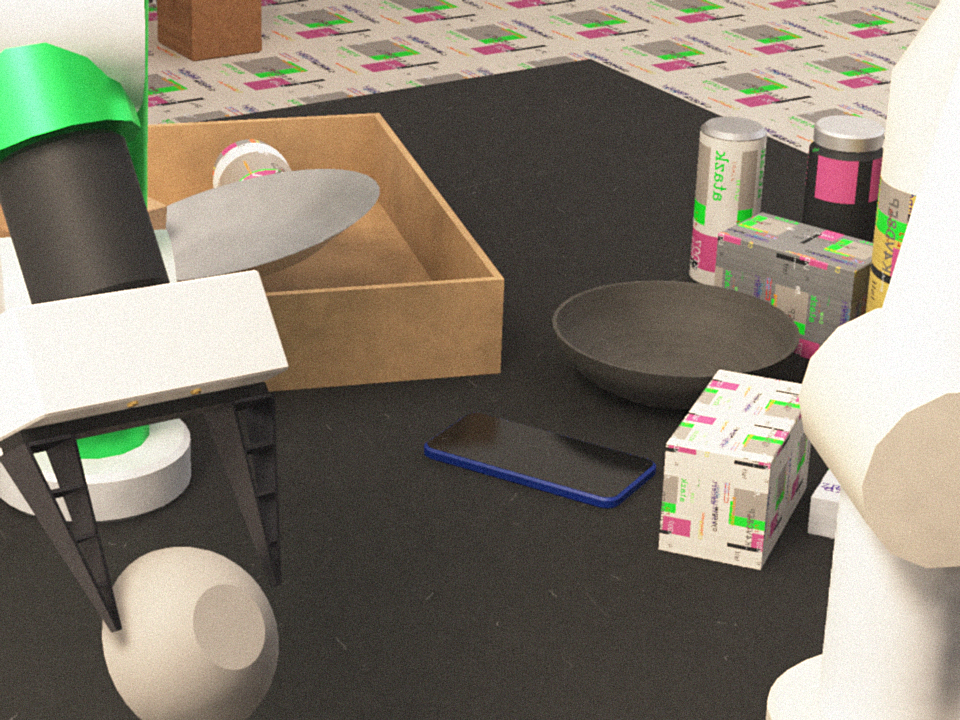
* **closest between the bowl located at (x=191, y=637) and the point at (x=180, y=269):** the bowl located at (x=191, y=637)
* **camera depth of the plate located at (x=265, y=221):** 1.88 meters
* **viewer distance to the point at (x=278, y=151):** 2.07 meters
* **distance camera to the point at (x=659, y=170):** 2.20 meters
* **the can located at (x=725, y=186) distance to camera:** 1.89 meters
